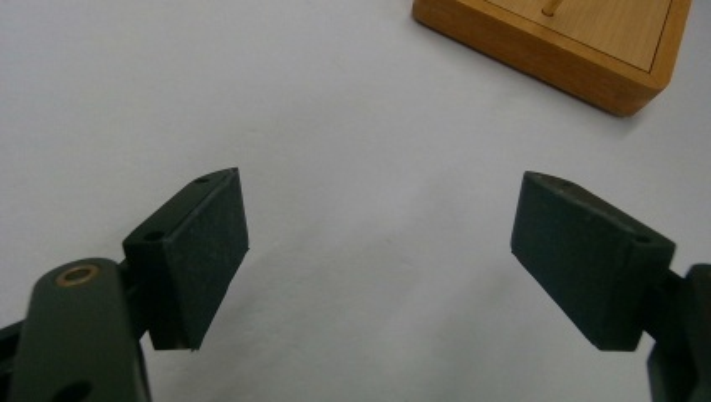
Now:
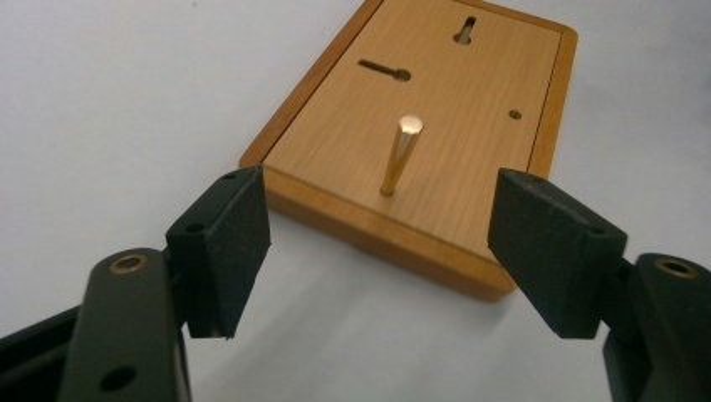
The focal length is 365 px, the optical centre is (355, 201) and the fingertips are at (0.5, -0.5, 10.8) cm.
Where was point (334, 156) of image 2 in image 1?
out of view
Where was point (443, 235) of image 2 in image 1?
[598, 46]
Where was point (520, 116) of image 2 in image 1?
out of view
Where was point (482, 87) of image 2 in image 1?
out of view
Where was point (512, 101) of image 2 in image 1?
out of view
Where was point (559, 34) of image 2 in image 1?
out of view
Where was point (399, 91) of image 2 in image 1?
out of view
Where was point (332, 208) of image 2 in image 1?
[506, 17]
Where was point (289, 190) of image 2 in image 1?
[469, 1]
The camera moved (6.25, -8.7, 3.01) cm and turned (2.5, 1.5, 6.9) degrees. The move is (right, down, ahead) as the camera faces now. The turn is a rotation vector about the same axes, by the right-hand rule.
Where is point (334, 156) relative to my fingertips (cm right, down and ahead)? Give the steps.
Same point in image 1: out of view, so can't triangulate
Estimated depth ≈ 15.4 cm
Right of the camera = (x − centre x) × depth ÷ focal length = (334 − 355) × 15.4 ÷ 365 = -0.9 cm
Down from the camera = (y − centre y) × depth ÷ focal length = (156 − 201) × 15.4 ÷ 365 = -1.9 cm
From the fingertips = (right, down, depth) − fingertips = (-0.9, -1.9, 15.4) − (0.5, -0.5, 10.8) = (-1.4, -1.4, 4.6) cm
Between the fingers? no
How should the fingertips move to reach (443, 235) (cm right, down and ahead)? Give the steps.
Same point in image 1: (598, 46)
Lens distortion: small
Without the rotation = (598, 46) rotated by (-2.5, -1.5, -6.9) degrees = (562, 40)
Parallax in y = 40 − 235 = -195 px
Pixels from centre = 40 − 201 = -161 px
Depth = (focal length × move down − pixels from centre × move ahead) ÷ parallax = (365 × (-8.7) − (-161) × 3.01) ÷ (-195) = (-3175.5 − (-484.61)) ÷ (-195) = -2690.89 ÷ (-195) = 13.8 cm
Right of the camera = (x − centre x) × depth ÷ focal length = (443 − 355) × 13.8 ÷ 365 = 3.3 cm
Down from the camera = (y − centre y) × depth ÷ focal length = (235 − 201) × 13.8 ÷ 365 = 1.3 cm
From the fingertips = (right, down, depth) − fingertips = (3.3, 1.3, 13.8) − (0.5, -0.5, 10.8) = (2.8, 1.8, 3.0) cm
Between the fingers? no
